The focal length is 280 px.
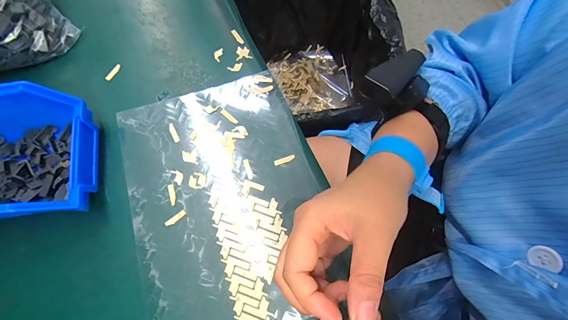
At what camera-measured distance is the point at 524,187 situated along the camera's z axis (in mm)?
208

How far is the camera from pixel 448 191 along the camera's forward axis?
263 millimetres

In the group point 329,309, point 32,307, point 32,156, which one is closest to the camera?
point 329,309

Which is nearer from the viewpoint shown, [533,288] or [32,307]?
[533,288]

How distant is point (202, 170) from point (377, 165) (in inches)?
6.83

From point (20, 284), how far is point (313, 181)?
28.6 cm

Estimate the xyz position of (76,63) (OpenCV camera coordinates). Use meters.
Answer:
(-0.237, -0.110, 0.320)

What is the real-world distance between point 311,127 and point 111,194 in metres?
0.30

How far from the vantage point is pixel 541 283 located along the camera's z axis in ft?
0.58

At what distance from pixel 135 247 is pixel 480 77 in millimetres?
349

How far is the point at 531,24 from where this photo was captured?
210 millimetres

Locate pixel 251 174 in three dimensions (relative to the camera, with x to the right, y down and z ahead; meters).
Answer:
(-0.033, 0.015, 0.288)

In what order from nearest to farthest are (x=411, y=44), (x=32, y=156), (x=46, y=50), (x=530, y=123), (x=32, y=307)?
1. (x=530, y=123)
2. (x=32, y=307)
3. (x=32, y=156)
4. (x=46, y=50)
5. (x=411, y=44)

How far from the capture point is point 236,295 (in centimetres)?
25.7

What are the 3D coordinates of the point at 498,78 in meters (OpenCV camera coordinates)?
(0.179, -0.068, 0.234)

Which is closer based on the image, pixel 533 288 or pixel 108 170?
pixel 533 288

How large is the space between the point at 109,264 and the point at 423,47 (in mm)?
1359

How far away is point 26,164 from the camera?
0.899ft

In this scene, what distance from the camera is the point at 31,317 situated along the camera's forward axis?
24.9 cm

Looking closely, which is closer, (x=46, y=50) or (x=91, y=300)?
(x=91, y=300)

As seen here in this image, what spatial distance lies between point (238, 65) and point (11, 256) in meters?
0.29

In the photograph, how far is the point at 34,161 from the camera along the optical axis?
275 mm

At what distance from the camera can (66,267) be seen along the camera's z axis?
0.26 meters
